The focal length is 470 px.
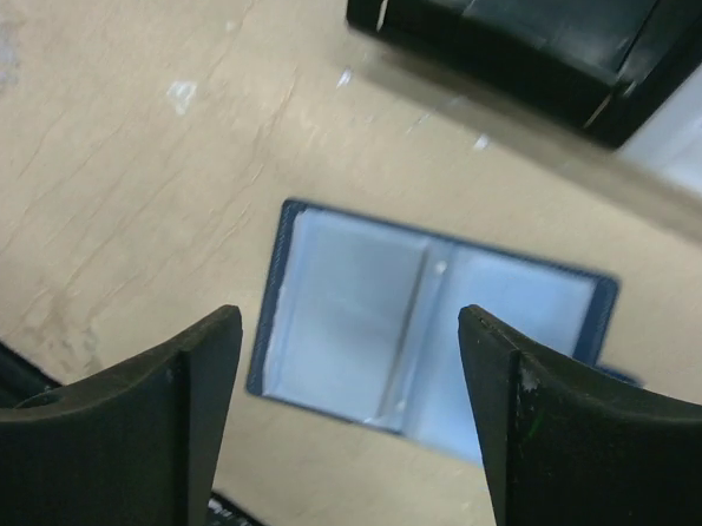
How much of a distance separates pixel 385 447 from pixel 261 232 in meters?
0.127

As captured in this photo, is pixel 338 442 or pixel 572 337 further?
pixel 338 442

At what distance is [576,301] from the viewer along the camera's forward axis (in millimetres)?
211

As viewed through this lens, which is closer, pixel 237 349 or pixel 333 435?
pixel 237 349

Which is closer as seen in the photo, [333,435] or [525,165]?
[525,165]

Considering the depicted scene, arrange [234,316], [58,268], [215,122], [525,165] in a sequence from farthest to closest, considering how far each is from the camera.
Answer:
1. [58,268]
2. [215,122]
3. [525,165]
4. [234,316]

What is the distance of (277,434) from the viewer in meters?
0.246

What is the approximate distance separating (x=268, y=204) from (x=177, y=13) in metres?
0.107

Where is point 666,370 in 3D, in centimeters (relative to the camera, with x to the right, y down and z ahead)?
(14.4, 4.9, 20.7)

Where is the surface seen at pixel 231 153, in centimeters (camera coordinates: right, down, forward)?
(-6.0, -5.5, 23.5)

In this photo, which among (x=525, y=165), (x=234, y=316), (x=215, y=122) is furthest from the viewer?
(x=215, y=122)

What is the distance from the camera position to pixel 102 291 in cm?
25.7

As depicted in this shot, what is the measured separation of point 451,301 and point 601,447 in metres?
0.158

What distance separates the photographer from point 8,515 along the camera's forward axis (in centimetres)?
5.5

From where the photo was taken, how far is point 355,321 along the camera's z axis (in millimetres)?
232

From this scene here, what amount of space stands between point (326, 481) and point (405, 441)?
0.049 metres

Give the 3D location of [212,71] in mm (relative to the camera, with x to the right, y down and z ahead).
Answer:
(-69, -96, 232)

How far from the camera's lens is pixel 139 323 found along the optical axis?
0.255 m

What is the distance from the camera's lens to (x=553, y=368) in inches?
3.59

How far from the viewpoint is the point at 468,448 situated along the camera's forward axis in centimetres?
22.8

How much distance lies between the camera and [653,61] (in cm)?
15.0

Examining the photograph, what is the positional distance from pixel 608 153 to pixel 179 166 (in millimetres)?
206

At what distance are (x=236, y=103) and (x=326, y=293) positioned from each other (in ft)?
0.345
